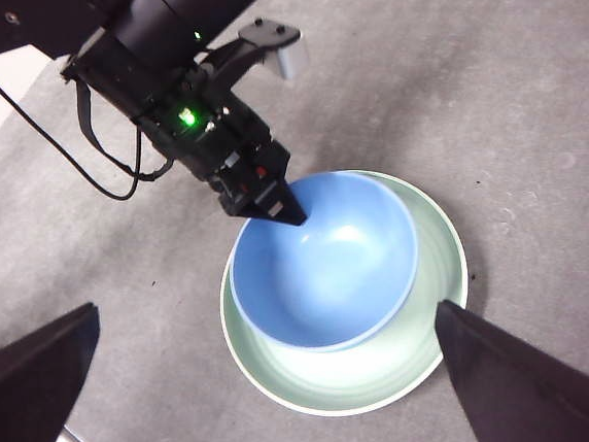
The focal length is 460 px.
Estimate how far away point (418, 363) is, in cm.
32.5
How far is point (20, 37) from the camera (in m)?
0.257
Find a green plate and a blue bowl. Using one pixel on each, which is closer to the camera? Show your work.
Green plate: at (362, 389), depth: about 33.8 cm
Blue bowl: at (327, 258), depth: about 37.4 cm
Comparison: 33.8 < 37.4
Closer: green plate
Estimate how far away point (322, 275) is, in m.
0.370
